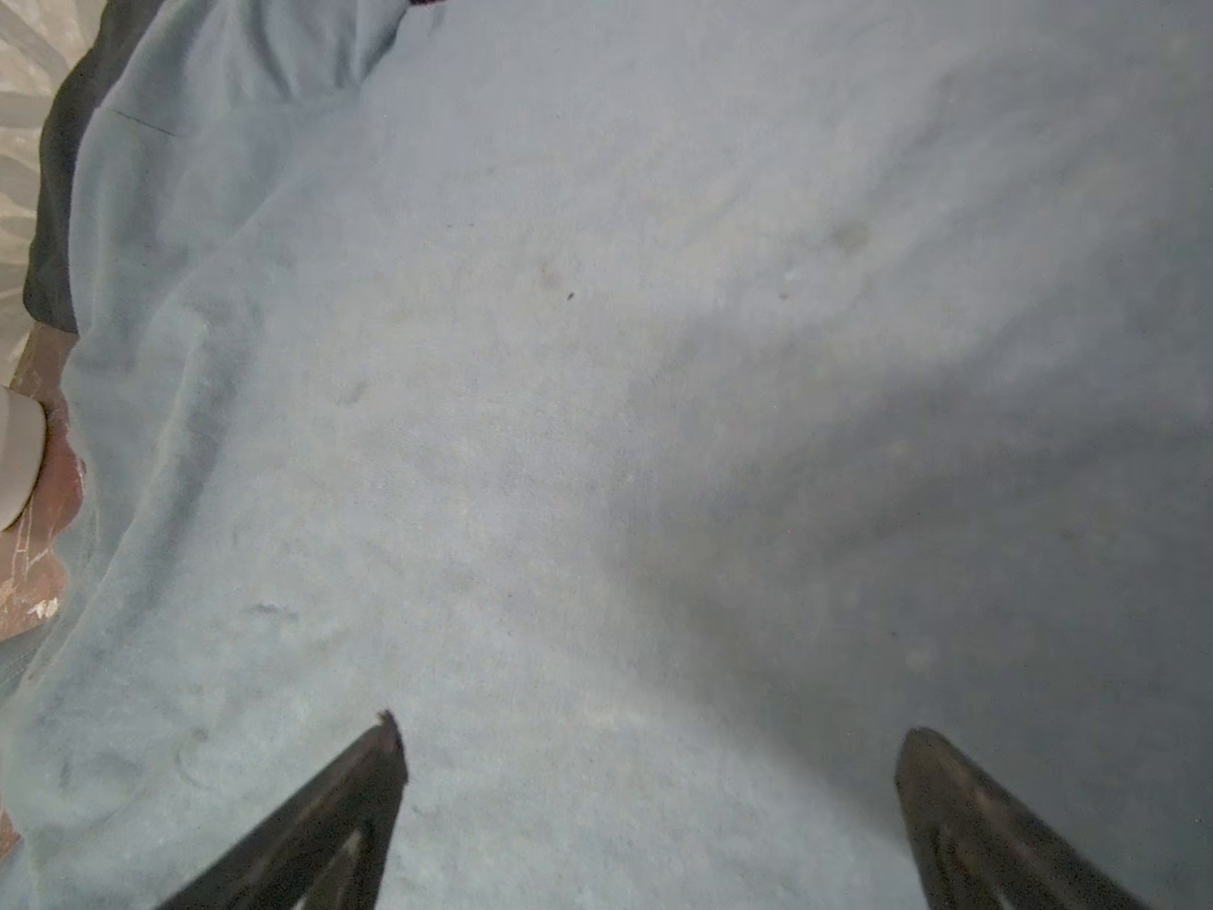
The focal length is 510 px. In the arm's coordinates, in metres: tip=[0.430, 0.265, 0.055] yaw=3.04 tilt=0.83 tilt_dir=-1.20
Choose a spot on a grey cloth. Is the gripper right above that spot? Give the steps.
Grey cloth: at (695, 393)
Going straight down, the gripper lands at: (709, 708)
Offset right in the picture ≈ -0.001 m
Offset up in the picture ≈ 0.078 m
Picture right, in the arm's axes = (cos(yaw), sin(yaw)) = (cos(3.04), sin(3.04)) = (-0.995, 0.101)
Picture up, in the arm's axes = (-sin(yaw), cos(yaw)) = (-0.101, -0.995)
Move = offset right × picture right + offset up × picture up = -0.001 × (-0.995, 0.101) + 0.078 × (-0.101, -0.995) = (-0.007, -0.078) m
Goal = tip + move = (0.430, 0.265) + (-0.007, -0.078) = (0.423, 0.187) m
Distance to move = √((-0.007)² + (-0.078)²) = 0.078 m
Lined up (within 0.02 m)? 0.078 ≥ 0.02, so no
